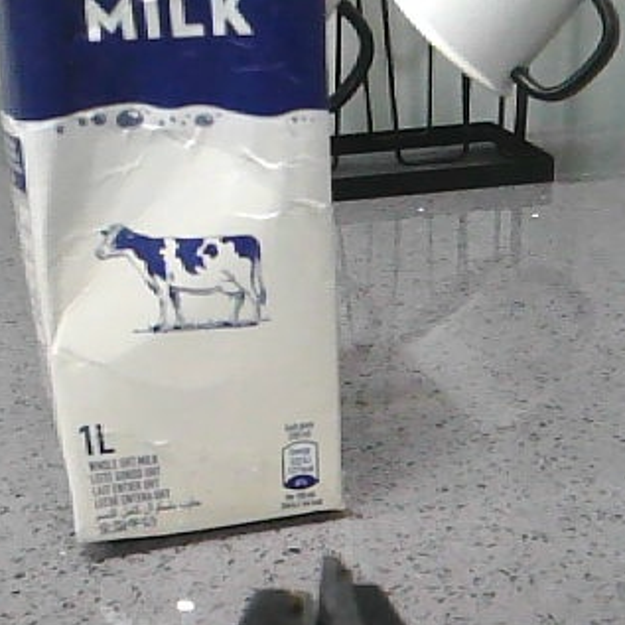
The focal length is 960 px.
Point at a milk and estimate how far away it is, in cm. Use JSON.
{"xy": [166, 125], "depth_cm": 22.1}
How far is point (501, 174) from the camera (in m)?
0.59
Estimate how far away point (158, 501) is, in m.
0.26
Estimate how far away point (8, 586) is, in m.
0.26
